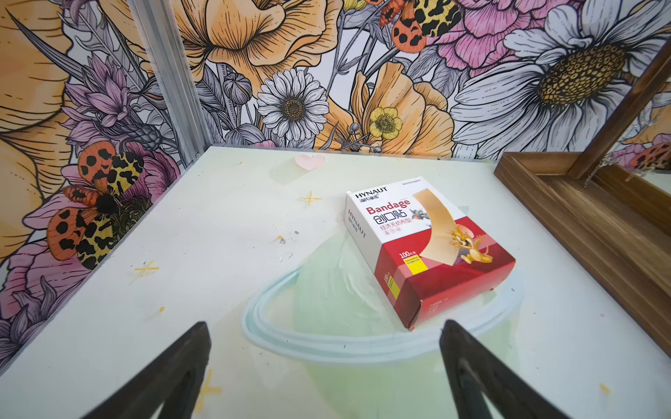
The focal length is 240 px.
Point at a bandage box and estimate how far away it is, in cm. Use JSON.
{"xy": [432, 256], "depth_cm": 20.3}
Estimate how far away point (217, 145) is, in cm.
45.9
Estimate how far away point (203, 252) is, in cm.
26.0
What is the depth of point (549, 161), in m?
0.371
